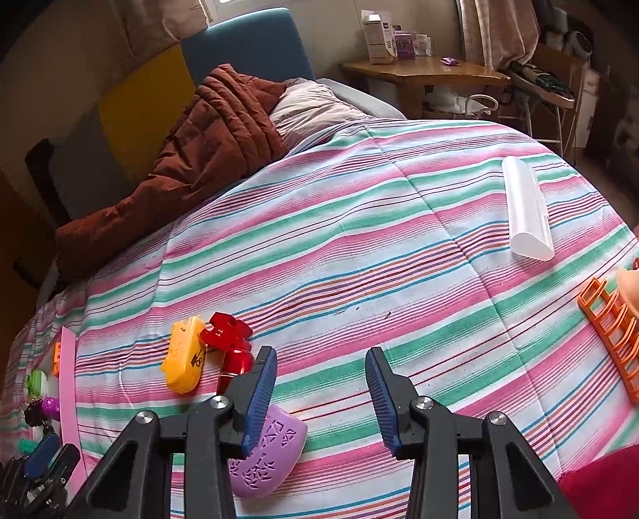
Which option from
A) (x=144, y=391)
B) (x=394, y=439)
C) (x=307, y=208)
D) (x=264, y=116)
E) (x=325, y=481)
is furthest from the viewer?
(x=264, y=116)

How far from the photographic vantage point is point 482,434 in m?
0.057

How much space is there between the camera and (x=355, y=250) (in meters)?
0.239

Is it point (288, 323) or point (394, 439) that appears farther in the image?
point (288, 323)

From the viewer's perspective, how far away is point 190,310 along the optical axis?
9.40 inches

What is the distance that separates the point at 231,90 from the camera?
403 mm

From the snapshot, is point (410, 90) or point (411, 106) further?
point (411, 106)

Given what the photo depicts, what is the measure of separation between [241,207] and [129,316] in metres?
0.206

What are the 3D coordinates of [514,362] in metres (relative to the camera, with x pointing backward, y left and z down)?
(-0.140, -0.146, 0.072)

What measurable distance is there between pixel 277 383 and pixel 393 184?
0.243 m

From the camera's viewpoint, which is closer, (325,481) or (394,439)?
(394,439)

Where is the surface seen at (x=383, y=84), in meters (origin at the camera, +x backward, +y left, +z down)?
(-0.676, -0.203, -0.571)

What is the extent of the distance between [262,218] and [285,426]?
228mm

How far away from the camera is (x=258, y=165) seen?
1.250ft

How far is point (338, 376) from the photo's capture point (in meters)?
0.170

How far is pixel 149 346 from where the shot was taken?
8.78 inches

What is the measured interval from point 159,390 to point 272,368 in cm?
17.3

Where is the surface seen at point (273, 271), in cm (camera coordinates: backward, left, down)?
(-24.8, 4.4, 1.1)

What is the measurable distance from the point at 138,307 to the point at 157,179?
0.655 ft

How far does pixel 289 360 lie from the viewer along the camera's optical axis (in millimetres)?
187

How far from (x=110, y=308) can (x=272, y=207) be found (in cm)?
27.4

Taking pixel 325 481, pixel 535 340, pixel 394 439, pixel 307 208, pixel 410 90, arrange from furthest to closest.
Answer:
pixel 410 90 > pixel 307 208 > pixel 535 340 > pixel 325 481 > pixel 394 439

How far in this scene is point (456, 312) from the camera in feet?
0.584
